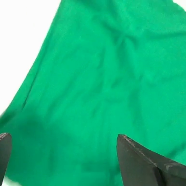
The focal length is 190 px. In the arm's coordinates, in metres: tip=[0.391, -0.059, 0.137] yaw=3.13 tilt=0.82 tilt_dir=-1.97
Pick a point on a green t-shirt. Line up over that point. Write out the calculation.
Green t-shirt: pixel (126, 96)
Going straight down, the gripper lands at: (33, 117)
Offset right in the picture ≈ 0.150 m
Offset up in the picture ≈ 0.028 m
Picture right, in the arm's axes = (cos(yaw), sin(yaw)) = (cos(3.13), sin(3.13)) = (-1.000, 0.012)
Picture up, in the arm's axes = (-sin(yaw), cos(yaw)) = (-0.012, -1.000)
Move = offset right · picture right + offset up · picture up = 0.150 · (-1.000, 0.012) + 0.028 · (-0.012, -1.000) = (-0.150, -0.026) m
Goal = tip + move = (0.391, -0.059) + (-0.150, -0.026) = (0.241, -0.085) m
Length of the move = √((-0.150)² + (-0.026)²) = 0.152 m
Lined up before moving (within 0.02 m)? 0.152 ≥ 0.02, so no
